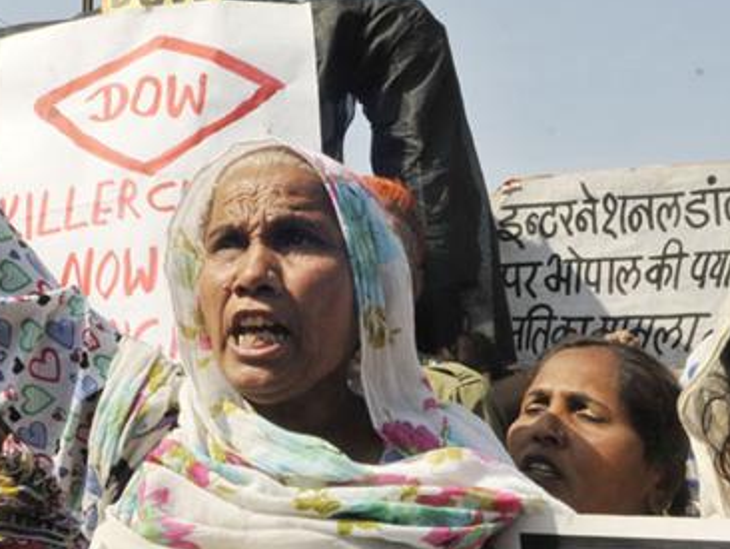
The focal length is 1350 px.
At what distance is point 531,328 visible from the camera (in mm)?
4006

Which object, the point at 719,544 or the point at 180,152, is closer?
the point at 719,544

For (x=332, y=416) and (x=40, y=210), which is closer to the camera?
(x=332, y=416)

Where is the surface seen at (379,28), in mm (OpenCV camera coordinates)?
(44, -716, 3906)

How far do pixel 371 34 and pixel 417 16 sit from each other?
17 centimetres

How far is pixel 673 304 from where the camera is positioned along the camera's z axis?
3.84 meters

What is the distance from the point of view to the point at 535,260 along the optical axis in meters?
4.07

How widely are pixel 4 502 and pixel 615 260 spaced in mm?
2193

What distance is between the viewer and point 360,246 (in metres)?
1.72

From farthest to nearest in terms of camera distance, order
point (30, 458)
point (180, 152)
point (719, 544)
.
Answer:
point (180, 152) > point (30, 458) > point (719, 544)

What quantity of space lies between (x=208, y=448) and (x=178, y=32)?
7.36 feet

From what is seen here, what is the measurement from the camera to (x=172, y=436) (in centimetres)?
174

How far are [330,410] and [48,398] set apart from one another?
44 cm

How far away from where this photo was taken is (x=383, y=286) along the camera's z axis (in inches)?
68.4

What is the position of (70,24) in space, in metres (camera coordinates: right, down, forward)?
(-0.86, -0.73, 3.90)

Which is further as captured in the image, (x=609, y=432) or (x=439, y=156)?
(x=439, y=156)

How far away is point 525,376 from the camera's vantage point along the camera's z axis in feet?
9.33

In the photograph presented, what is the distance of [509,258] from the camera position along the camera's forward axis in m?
4.09

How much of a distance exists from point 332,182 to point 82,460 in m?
0.54

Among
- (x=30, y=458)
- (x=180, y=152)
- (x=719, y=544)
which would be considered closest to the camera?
(x=719, y=544)

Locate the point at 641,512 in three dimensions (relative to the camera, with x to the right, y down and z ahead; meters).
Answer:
(0.51, 0.44, 2.54)

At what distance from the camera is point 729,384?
5.98ft

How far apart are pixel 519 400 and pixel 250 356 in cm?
133
